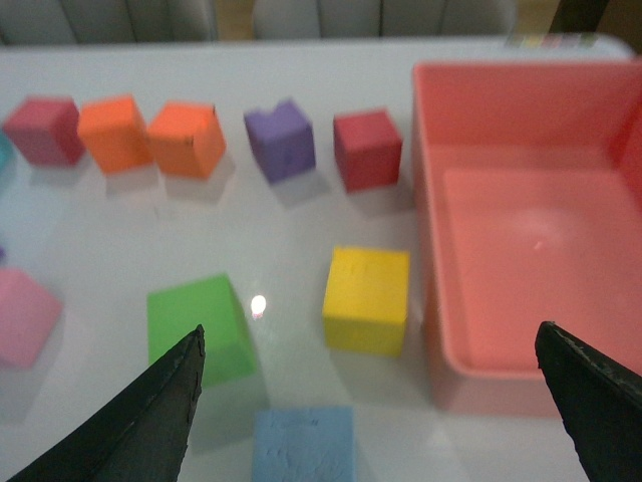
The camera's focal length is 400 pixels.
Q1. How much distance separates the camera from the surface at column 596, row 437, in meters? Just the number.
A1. 0.08

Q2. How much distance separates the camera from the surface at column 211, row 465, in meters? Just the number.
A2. 0.31

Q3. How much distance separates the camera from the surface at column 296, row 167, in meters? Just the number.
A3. 0.49

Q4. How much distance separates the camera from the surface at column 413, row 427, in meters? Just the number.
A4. 0.31

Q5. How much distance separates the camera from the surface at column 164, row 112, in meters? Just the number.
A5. 0.49

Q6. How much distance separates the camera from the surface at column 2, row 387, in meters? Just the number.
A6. 0.36

